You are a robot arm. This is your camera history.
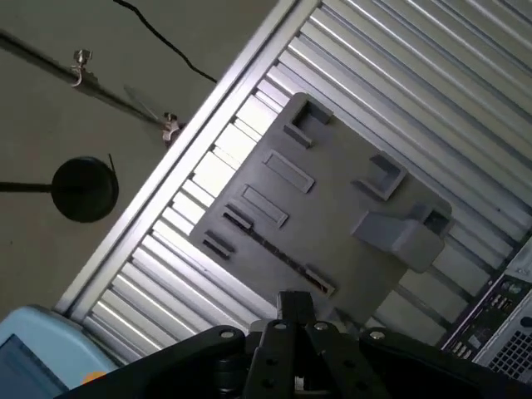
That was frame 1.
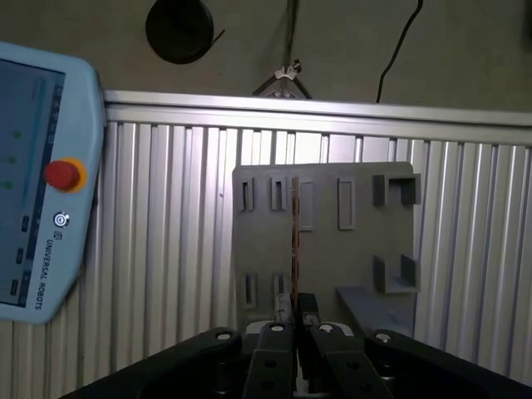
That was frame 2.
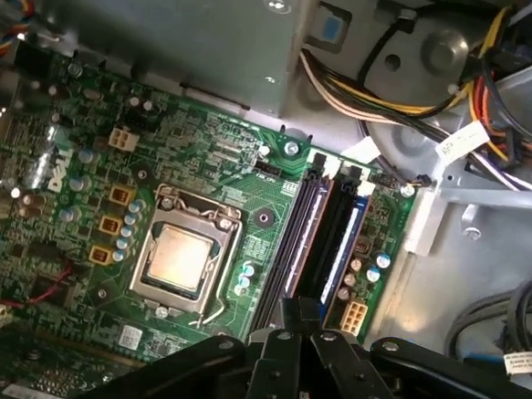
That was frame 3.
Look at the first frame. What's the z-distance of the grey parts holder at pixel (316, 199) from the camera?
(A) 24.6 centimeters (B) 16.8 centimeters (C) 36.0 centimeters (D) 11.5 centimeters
C
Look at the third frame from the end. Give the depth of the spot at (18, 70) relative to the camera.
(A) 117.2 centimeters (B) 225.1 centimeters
A
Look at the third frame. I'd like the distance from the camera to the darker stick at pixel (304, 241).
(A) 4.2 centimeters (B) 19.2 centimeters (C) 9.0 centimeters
B
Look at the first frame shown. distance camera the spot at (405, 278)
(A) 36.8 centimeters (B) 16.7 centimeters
A
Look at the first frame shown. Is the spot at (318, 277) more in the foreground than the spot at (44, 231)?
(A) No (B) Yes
B
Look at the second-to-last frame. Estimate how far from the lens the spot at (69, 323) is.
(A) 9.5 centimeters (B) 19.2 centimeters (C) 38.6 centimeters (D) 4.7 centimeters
C
